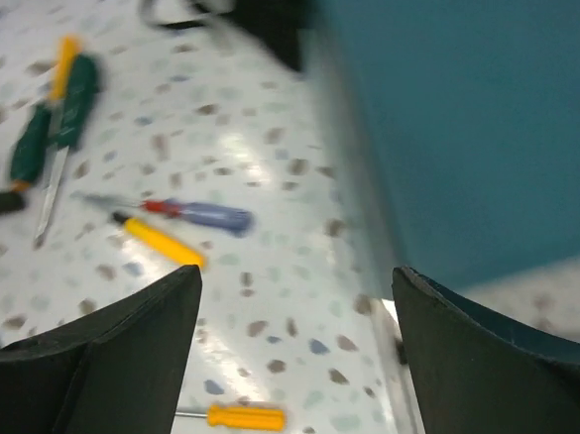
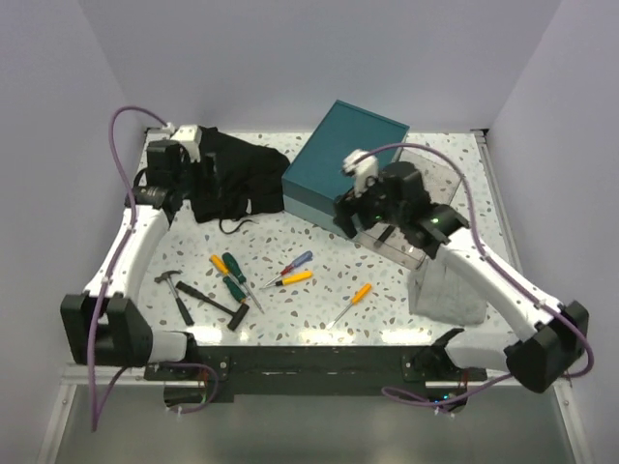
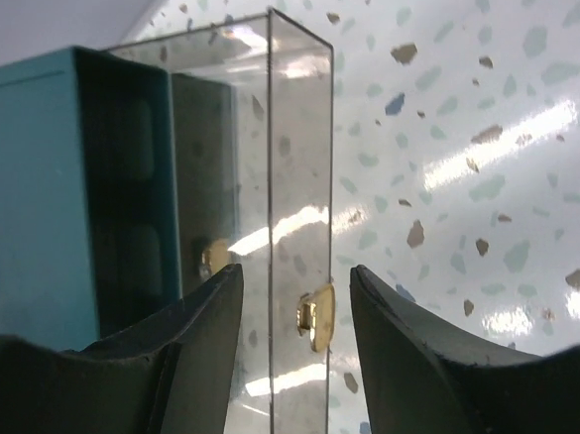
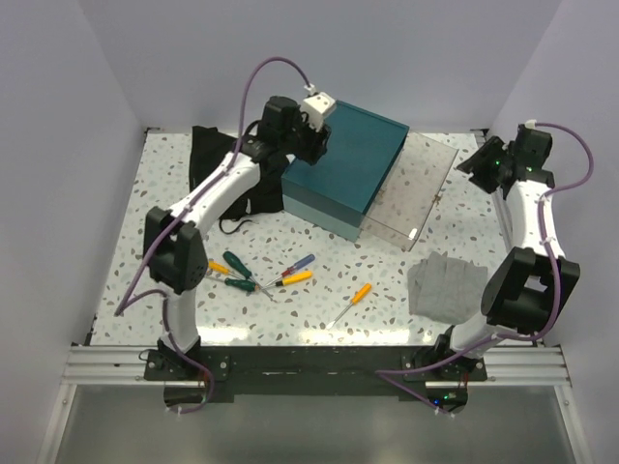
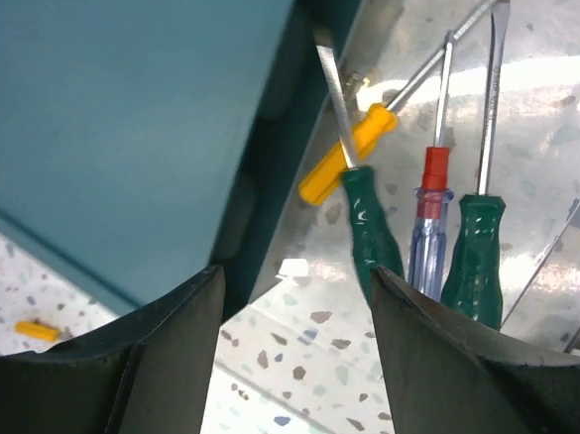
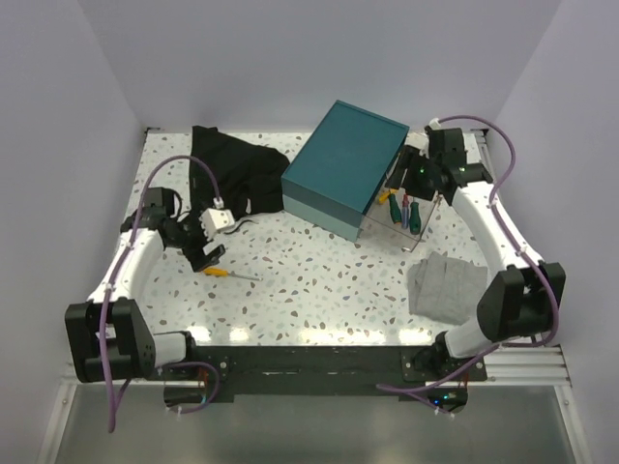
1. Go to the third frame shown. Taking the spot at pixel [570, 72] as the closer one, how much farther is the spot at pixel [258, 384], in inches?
6.9
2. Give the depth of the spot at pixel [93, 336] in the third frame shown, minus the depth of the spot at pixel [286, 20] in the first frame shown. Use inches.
-3.4
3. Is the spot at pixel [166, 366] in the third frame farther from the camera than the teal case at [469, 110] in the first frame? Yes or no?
no
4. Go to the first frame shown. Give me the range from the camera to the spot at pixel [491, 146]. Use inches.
8.8
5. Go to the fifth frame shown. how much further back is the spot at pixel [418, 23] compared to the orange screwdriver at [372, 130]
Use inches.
2.8
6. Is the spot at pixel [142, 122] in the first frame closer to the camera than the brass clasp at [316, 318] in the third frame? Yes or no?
no
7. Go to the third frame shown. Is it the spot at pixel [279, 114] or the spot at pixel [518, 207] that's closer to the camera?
spot at pixel [279, 114]
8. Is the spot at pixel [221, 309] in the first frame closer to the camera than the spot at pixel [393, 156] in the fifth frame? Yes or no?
no
